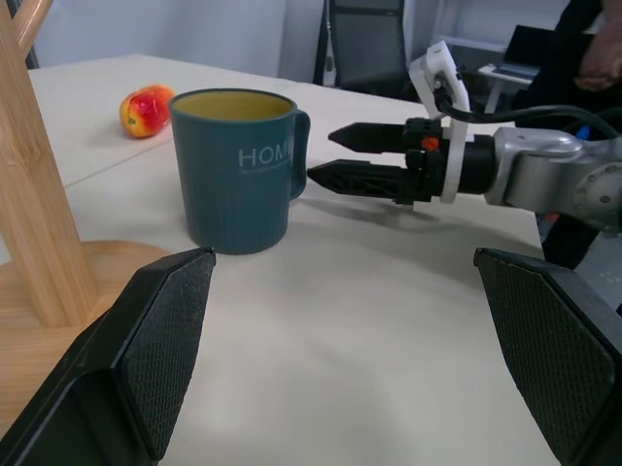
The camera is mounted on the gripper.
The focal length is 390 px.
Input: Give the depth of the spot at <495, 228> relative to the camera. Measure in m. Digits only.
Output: 0.320
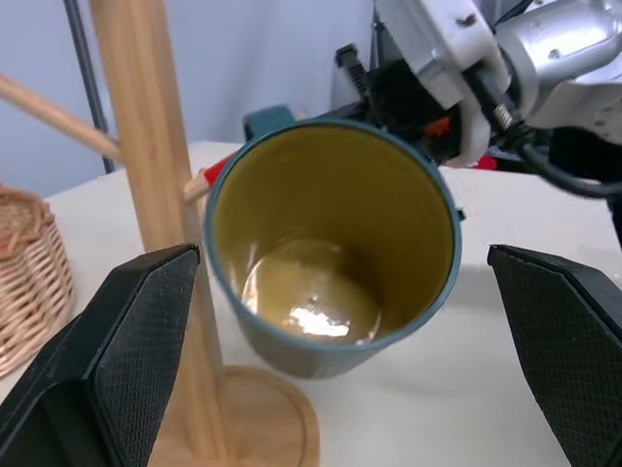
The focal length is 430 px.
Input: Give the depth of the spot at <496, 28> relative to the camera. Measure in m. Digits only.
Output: 0.214
